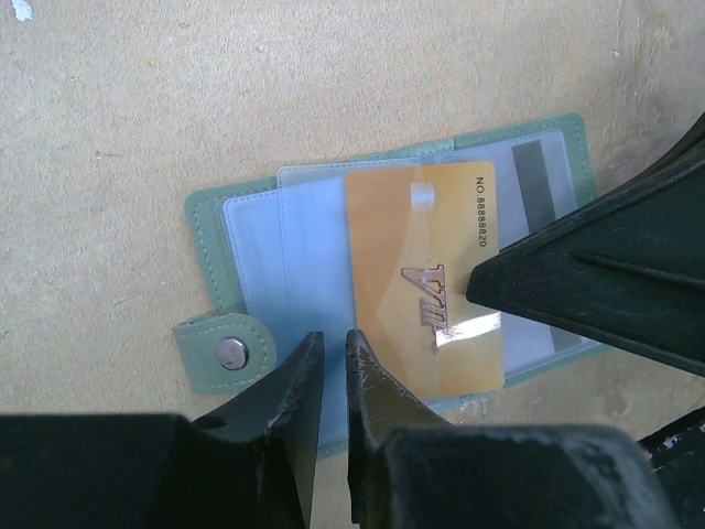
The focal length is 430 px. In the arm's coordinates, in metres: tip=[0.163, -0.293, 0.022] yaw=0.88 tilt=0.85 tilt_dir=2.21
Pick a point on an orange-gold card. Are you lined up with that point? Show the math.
Orange-gold card: at (422, 223)
Going straight down, the gripper lands at: (331, 338)
Error right in the image: about 0.032 m
Error up in the image: about 0.041 m
Image right, in the arm's axes = (cos(yaw), sin(yaw)) = (cos(0.88), sin(0.88)) = (0.637, 0.771)
Image up, in the arm's axes = (-sin(yaw), cos(yaw)) = (-0.771, 0.637)
Move = error right * image right + error up * image up = 0.032 * (0.637, 0.771) + 0.041 * (-0.771, 0.637) = (-0.011, 0.051) m
New position = tip + move = (0.163, -0.293) + (-0.011, 0.051) = (0.152, -0.242) m
Distance to move = sqrt((-0.011)^2 + 0.051^2) = 0.052 m
Lined up (within 0.02 m)? 0.052 >= 0.02, so no
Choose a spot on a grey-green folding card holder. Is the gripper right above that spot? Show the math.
Grey-green folding card holder: at (240, 223)
Going straight down, the gripper lands at: (331, 338)
Error right in the image: about -0.032 m
Error up in the image: about 0.040 m
Image right, in the arm's axes = (cos(yaw), sin(yaw)) = (cos(0.88), sin(0.88)) = (0.637, 0.771)
Image up, in the arm's axes = (-sin(yaw), cos(yaw)) = (-0.771, 0.637)
Move = error right * image right + error up * image up = -0.032 * (0.637, 0.771) + 0.040 * (-0.771, 0.637) = (-0.051, 0.001) m
New position = tip + move = (0.163, -0.293) + (-0.051, 0.001) = (0.112, -0.292) m
Distance to move = sqrt((-0.051)^2 + 0.001^2) = 0.051 m
Lined up (within 0.02 m)? 0.051 >= 0.02, so no
